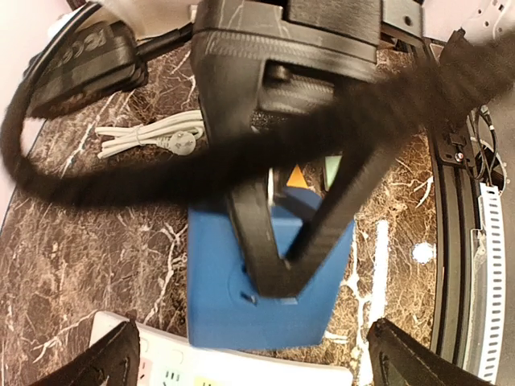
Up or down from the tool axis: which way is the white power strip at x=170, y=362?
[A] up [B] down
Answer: B
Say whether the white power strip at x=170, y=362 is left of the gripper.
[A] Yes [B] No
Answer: A
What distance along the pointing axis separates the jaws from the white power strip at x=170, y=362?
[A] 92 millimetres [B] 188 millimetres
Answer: A
